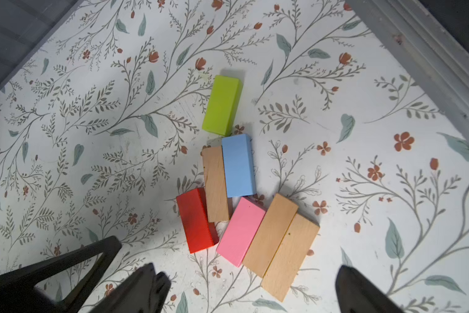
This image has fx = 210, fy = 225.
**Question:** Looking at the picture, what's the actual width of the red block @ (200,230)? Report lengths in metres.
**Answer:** 0.029 m

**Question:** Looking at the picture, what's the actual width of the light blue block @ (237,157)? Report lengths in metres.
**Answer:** 0.031 m

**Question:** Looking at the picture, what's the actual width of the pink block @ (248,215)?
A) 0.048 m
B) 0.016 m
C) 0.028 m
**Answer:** C) 0.028 m

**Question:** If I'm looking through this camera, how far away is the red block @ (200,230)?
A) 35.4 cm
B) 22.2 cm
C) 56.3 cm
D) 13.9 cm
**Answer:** B) 22.2 cm

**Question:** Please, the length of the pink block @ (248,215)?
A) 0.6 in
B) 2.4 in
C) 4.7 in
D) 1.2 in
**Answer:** B) 2.4 in

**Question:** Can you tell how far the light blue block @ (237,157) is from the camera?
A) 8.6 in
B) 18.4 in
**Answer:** A) 8.6 in

